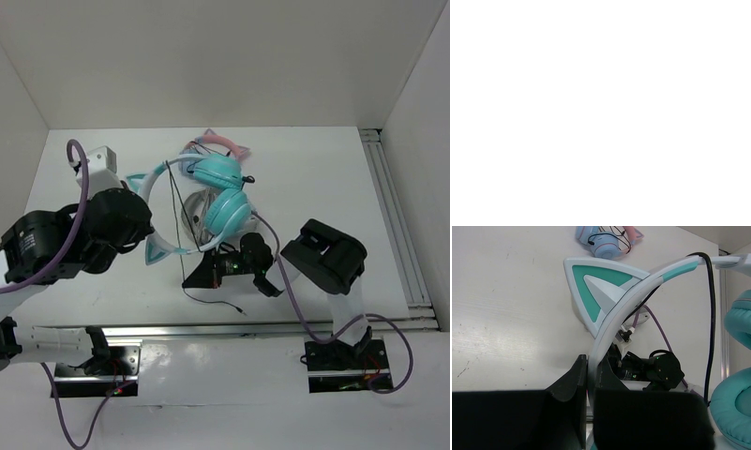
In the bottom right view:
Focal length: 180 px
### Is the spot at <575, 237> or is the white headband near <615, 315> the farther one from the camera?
spot at <575, 237>

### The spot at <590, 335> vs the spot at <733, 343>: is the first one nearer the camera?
yes

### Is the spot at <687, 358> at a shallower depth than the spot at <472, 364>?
no

